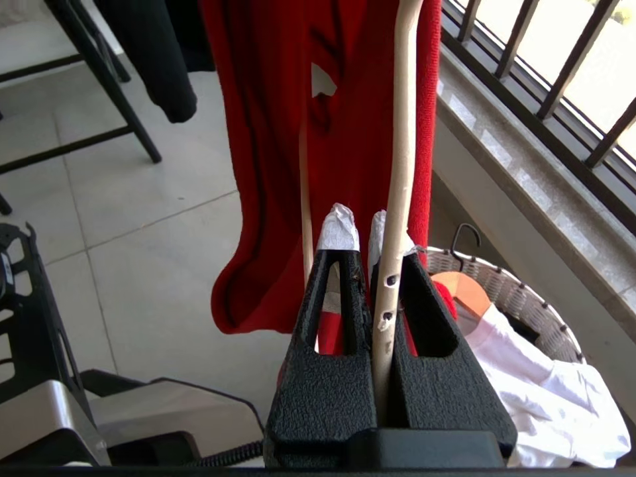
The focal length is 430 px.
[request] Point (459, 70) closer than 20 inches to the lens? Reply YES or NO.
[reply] NO
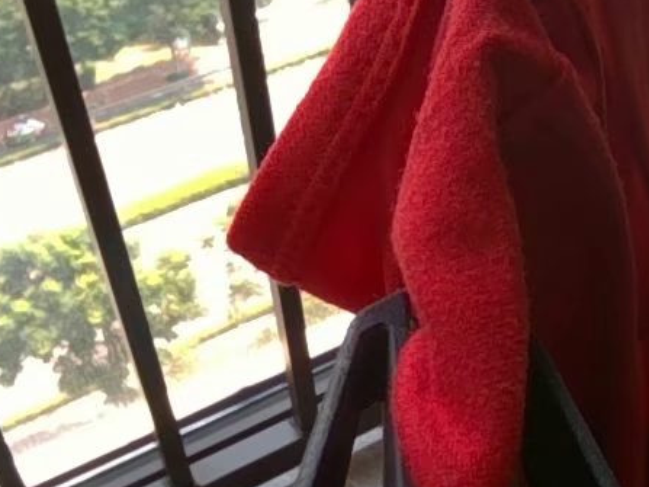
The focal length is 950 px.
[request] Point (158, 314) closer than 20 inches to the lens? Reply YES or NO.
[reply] NO
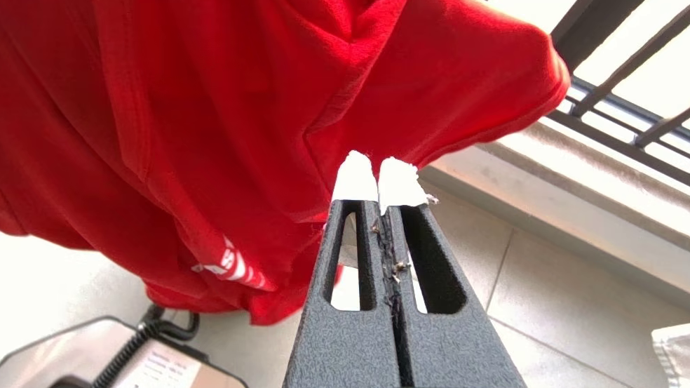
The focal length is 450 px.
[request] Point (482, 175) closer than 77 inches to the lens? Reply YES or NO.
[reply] YES
